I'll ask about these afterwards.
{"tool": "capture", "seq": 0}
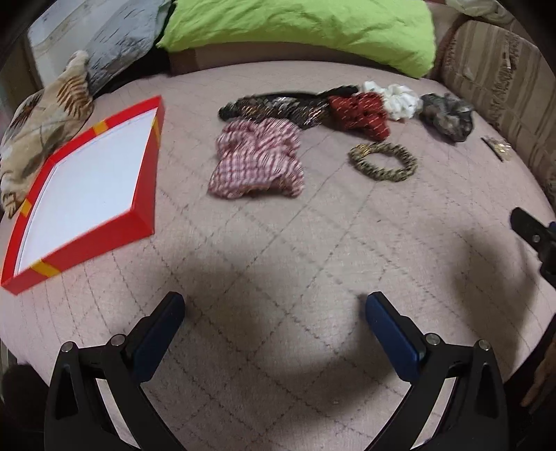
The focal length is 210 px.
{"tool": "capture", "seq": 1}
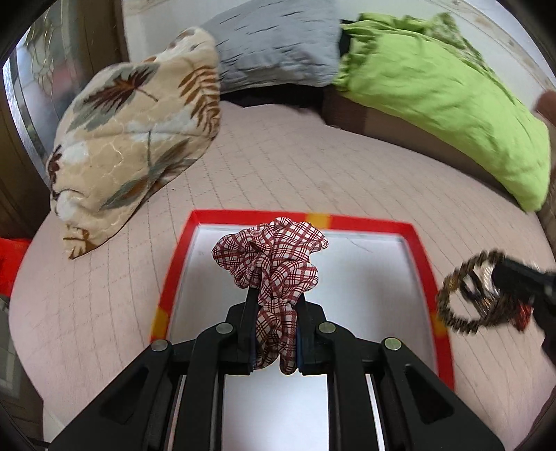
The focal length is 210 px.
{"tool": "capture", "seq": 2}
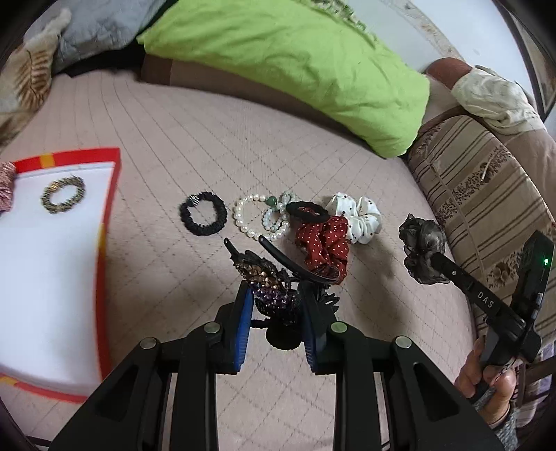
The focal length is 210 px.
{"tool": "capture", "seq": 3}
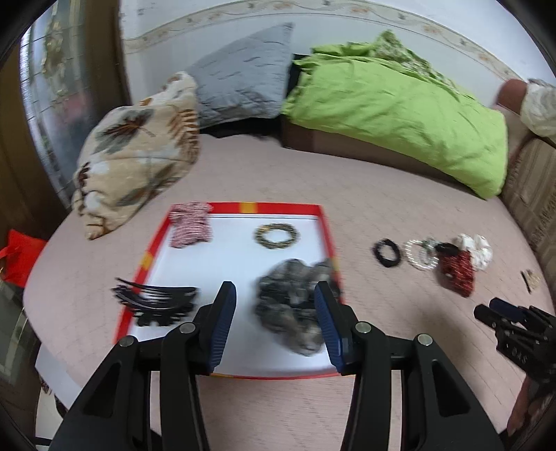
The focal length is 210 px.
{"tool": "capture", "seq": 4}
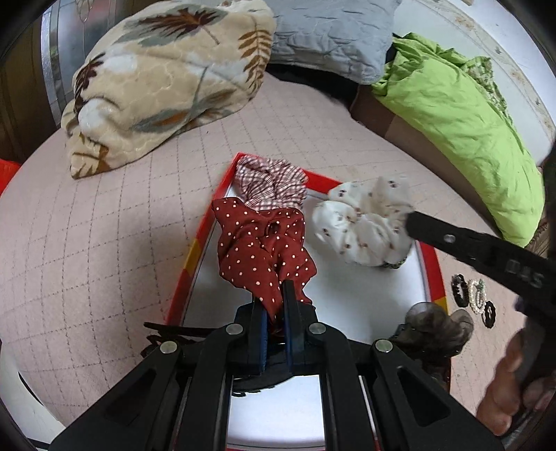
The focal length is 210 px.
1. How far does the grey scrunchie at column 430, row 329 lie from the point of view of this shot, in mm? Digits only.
132
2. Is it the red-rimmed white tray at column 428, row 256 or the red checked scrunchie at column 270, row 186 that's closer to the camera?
red checked scrunchie
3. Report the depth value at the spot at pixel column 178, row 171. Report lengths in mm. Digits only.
221
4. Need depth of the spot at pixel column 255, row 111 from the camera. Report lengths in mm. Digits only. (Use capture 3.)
519
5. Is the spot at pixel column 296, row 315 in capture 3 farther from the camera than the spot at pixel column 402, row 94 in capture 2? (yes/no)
No
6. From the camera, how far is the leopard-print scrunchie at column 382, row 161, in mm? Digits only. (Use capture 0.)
185
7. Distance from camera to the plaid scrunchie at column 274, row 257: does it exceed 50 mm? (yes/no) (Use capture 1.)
Yes
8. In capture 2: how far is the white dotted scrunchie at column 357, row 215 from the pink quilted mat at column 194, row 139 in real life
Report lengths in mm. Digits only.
281
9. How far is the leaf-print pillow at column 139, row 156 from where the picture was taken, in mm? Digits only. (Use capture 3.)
357
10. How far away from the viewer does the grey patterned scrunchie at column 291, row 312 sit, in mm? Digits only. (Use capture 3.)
195
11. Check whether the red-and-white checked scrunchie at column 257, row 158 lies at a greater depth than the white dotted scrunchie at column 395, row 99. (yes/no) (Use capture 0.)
No
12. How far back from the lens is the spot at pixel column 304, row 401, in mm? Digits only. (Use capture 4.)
123
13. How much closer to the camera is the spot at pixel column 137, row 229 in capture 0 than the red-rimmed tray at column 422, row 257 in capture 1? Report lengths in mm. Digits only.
69
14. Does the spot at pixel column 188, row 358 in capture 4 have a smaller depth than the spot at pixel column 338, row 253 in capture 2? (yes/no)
Yes
